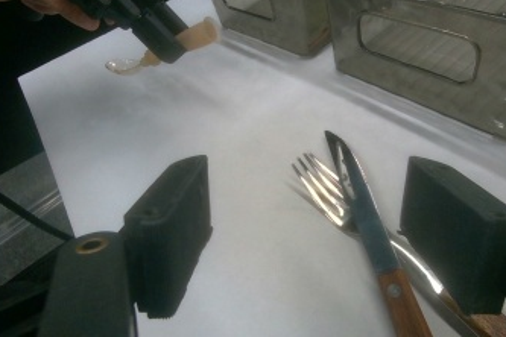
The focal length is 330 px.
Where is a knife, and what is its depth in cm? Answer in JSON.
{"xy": [404, 311], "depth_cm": 14.3}
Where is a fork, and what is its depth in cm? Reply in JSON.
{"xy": [319, 179], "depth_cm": 21.4}
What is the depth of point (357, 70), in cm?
26.1
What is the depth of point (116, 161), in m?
0.273
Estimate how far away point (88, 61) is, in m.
0.409
